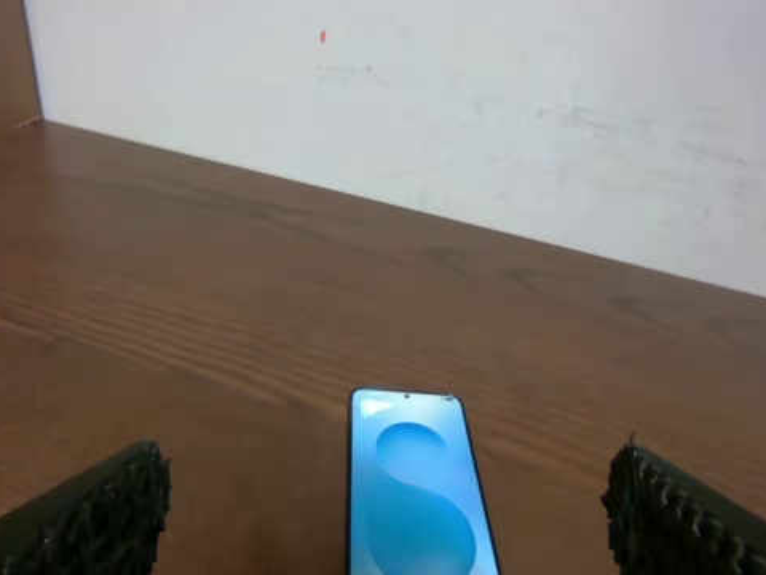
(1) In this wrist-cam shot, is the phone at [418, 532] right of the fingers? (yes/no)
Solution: yes
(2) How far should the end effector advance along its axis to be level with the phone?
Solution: 11.2 cm
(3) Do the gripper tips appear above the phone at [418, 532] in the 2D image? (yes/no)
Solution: yes
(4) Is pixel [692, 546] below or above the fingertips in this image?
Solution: below
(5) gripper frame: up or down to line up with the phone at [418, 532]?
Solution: down
